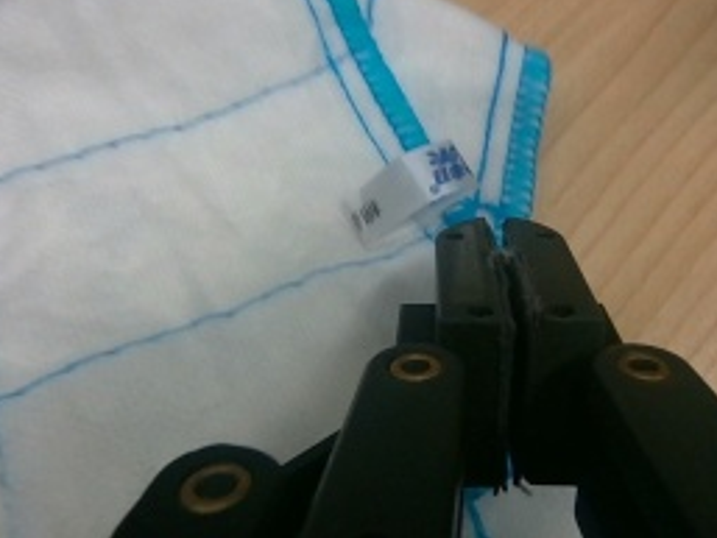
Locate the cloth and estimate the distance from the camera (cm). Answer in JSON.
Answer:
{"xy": [110, 210], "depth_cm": 12.9}

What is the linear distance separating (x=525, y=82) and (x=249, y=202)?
6.8cm

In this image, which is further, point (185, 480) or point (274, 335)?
point (274, 335)

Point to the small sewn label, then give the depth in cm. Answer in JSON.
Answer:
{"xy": [403, 196], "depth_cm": 12.3}

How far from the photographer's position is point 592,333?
7.3 cm

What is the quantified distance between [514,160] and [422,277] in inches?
1.52

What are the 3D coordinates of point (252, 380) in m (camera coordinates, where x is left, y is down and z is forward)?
(0.020, 0.022, 0.123)

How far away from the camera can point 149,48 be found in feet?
0.429

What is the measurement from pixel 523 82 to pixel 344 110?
42mm

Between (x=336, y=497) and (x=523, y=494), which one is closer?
(x=336, y=497)

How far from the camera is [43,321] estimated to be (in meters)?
0.124

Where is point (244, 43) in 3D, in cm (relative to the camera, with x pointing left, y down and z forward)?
(2.4, -4.9, 13.3)

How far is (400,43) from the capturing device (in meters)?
0.139

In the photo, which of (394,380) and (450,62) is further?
(450,62)

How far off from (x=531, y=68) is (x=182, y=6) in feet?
0.253

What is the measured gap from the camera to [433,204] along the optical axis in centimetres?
12.1

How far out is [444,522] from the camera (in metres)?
0.051

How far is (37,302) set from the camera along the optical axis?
0.409 ft

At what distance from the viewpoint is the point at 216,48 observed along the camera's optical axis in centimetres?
13.3
